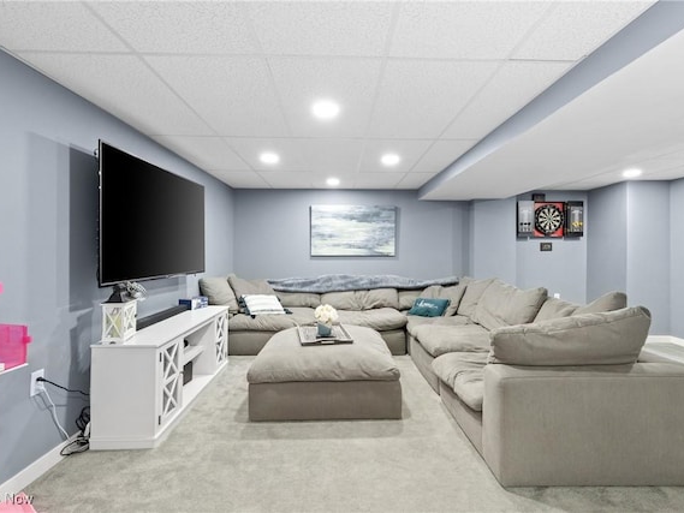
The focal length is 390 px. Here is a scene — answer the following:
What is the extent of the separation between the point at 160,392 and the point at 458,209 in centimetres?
513

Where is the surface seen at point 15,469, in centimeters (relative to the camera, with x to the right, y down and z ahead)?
(-172, 112, 208)

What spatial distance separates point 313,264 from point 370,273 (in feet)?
3.09

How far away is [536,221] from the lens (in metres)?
6.16

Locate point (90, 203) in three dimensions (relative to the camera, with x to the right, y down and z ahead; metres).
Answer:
(-1.73, -0.36, 2.71)

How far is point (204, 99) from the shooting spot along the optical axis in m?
2.59

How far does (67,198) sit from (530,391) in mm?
2967

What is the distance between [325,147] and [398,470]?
2770 millimetres

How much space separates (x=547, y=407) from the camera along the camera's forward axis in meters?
2.01

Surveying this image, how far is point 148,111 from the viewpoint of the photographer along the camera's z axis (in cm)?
285

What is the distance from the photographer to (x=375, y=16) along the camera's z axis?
1.65m

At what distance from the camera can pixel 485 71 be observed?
213cm

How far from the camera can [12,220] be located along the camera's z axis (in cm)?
208

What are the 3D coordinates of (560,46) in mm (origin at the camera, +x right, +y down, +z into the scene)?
(1069, -1027, 1860)

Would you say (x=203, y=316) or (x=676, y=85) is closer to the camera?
(x=676, y=85)

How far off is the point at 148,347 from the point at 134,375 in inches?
8.2

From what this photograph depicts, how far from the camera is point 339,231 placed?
6.20 meters

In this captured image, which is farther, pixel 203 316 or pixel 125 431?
pixel 203 316

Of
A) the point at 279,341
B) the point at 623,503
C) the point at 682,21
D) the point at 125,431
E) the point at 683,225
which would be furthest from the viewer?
the point at 683,225

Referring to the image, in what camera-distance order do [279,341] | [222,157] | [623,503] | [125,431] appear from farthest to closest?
[222,157] > [279,341] > [125,431] > [623,503]

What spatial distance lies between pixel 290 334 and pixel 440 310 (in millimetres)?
2245

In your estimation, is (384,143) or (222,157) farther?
(222,157)

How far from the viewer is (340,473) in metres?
2.18
